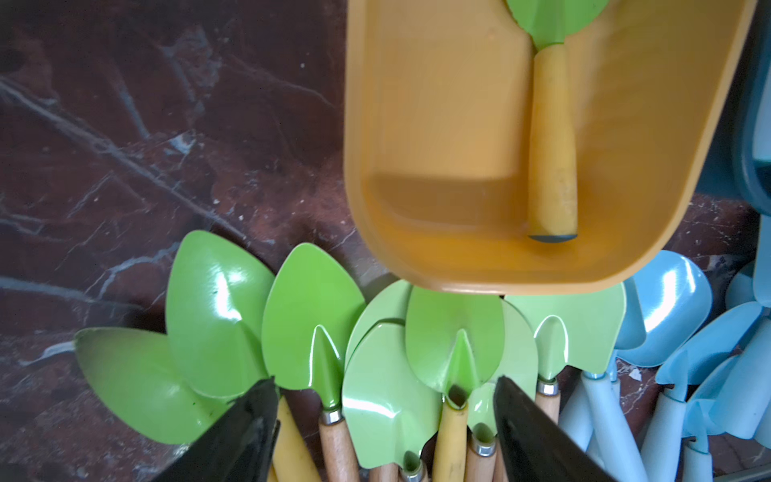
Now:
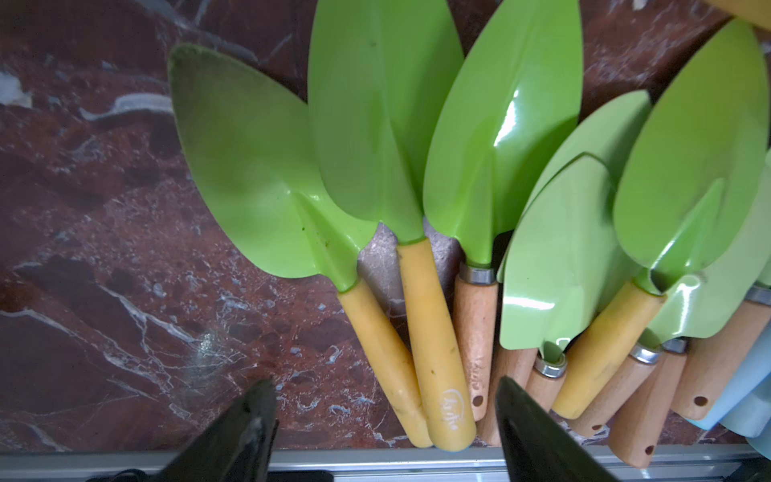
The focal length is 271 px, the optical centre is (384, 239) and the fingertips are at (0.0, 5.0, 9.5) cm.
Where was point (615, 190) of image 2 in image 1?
[404, 342]
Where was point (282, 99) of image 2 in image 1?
[155, 338]
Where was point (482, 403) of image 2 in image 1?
out of view
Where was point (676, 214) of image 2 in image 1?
[444, 354]
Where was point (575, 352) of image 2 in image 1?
[433, 456]
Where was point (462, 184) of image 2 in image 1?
[301, 355]
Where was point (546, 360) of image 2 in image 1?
[406, 470]
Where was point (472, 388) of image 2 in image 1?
out of view
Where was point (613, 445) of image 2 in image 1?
out of view
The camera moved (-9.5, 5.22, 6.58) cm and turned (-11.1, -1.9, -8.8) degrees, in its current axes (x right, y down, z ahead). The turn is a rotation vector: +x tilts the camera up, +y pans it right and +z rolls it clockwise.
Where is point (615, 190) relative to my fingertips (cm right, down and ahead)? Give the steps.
Match in image 1: (404, 342)
Lens distortion: small
With the camera's turn undone = (404, 342) rotated by (11.1, 1.9, 8.8) degrees = (400, 288)
Parallax in x = 400 − 615 = -215 px
Pixels from centre = 400 − 384 = 16 px
Depth = (focal length × move right − pixels from centre × move ahead) / parallax = (271 × (-9.5) − 16 × 6.58) / (-215) = (-2574.5 − 105.28) / (-215) = -2679.78 / (-215) = 12.5 cm
Right of the camera ≈ 10.7 cm
Down from the camera ≈ -2.1 cm
From the fingertips = (right, down, depth) − fingertips = (10.7, -2.1, 12.5) − (0.0, 5.0, 9.5) = (10.7, -7.1, 3.0) cm
Is that point where the fingertips would close? no
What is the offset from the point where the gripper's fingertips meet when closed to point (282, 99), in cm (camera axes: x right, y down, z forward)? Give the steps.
Match in image 1: (155, 338)
Lens distortion: small, but non-square pixels can throw off triangulation
Depth ≈ 10.8 cm
Right of the camera ≈ -4.1 cm
Down from the camera ≈ -5.2 cm
From the fingertips = (right, down, depth) − fingertips = (-4.1, -5.2, 10.8) − (0.0, 5.0, 9.5) = (-4.1, -10.2, 1.3) cm
Is that point where the fingertips would close? no
